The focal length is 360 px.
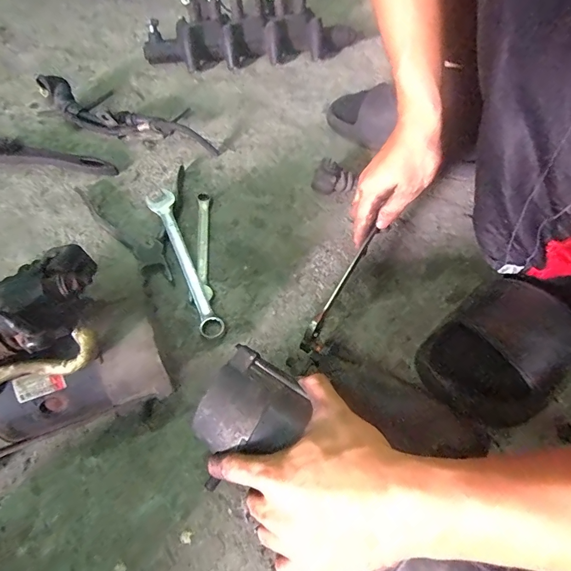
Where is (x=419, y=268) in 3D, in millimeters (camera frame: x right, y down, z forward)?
(174, -22, 470)

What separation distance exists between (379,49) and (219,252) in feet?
1.809

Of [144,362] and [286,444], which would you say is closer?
[286,444]

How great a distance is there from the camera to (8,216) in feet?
1.591

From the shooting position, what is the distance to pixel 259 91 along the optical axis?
0.645m

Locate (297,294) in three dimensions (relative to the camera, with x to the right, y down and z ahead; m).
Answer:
(0.015, 0.011, 0.448)

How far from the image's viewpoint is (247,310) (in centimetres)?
43.6

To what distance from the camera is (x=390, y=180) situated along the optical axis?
0.357 m

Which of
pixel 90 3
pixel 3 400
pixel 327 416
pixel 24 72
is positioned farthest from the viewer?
pixel 90 3

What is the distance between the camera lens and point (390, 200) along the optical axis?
0.376 metres

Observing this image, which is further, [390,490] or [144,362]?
[144,362]

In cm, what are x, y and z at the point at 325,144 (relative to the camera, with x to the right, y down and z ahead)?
(6.4, -22.5, 58.0)

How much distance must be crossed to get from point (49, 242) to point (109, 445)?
27.8 cm

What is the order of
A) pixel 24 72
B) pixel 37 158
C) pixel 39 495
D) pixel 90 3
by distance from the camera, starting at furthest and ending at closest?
pixel 90 3, pixel 24 72, pixel 37 158, pixel 39 495

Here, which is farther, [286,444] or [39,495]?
[39,495]

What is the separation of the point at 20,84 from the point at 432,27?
69.1 cm

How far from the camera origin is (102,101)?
0.603 metres

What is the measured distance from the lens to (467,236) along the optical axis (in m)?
0.495

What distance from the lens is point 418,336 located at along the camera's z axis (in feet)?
1.387

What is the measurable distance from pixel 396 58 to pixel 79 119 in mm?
491

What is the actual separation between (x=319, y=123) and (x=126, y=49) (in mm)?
428

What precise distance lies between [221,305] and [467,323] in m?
0.276

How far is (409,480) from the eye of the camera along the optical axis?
210 millimetres
